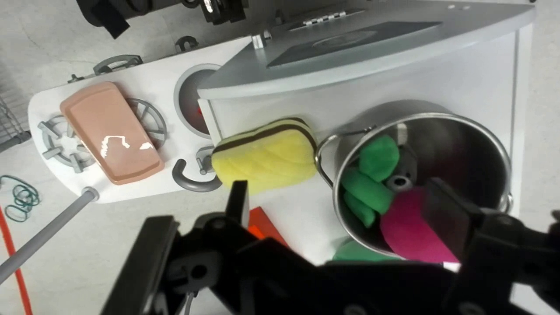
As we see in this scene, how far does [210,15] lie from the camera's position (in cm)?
32.5

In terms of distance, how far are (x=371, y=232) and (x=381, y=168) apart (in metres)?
0.059

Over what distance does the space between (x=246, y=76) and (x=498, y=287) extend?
0.710 feet

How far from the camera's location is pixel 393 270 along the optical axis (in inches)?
3.48

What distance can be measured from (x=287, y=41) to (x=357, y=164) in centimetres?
20.4

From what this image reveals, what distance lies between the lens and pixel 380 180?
10.03 inches

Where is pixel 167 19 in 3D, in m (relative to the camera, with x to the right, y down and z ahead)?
(-0.366, -0.450, 1.049)

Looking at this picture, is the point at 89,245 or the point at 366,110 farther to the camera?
the point at 89,245

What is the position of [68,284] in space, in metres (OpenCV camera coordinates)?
(-1.095, 0.662, 1.672)

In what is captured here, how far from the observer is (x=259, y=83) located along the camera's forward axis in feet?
0.726

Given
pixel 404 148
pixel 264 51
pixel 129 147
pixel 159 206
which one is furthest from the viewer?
pixel 159 206

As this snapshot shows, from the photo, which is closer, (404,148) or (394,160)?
(394,160)

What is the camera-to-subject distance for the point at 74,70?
1155 mm

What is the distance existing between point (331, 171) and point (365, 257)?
8.5 cm

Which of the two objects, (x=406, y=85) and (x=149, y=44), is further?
(x=149, y=44)

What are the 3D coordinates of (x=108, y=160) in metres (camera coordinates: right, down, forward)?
(-0.392, 0.008, 0.736)

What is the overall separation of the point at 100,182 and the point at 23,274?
134.9cm

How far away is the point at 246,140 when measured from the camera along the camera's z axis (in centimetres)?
25.2

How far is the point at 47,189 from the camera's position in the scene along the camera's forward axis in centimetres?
140.2

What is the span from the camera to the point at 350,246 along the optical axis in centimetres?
30.5

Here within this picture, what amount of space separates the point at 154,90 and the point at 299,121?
52.8cm

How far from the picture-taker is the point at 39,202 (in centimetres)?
143.9

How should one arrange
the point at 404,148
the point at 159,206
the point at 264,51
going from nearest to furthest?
the point at 404,148
the point at 264,51
the point at 159,206
